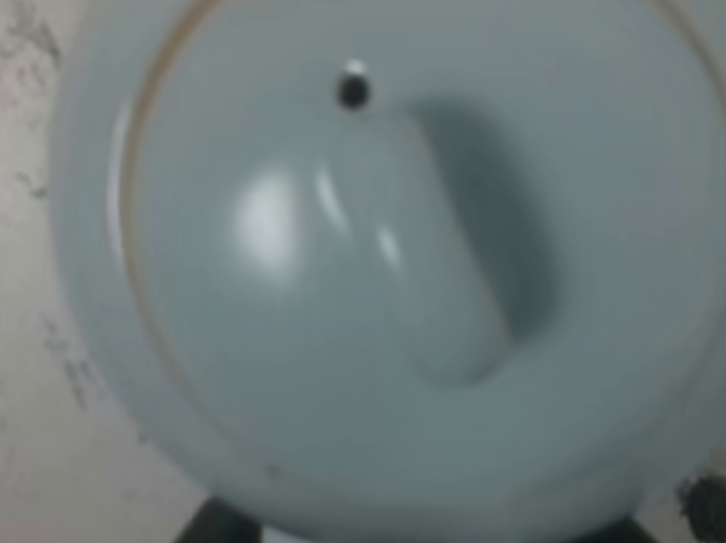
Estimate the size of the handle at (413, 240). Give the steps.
Physical size ≈ 2.1 cm
Endpoints: (360, 118), (475, 383)
Size in pixels = √((475 - 360)² + (383 - 118)²) = 289 px
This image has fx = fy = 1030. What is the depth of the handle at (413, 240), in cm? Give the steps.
Depth = focal length · physical size / size in pixels = 1030 · 2.1 / 289 = 7.5 cm
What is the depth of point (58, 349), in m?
0.16
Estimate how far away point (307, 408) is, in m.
0.08
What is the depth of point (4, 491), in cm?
16.7
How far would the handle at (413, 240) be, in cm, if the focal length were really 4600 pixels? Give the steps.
Depth = focal length · physical size / size in pixels = 4600 · 2.1 / 289 = 33.4 cm
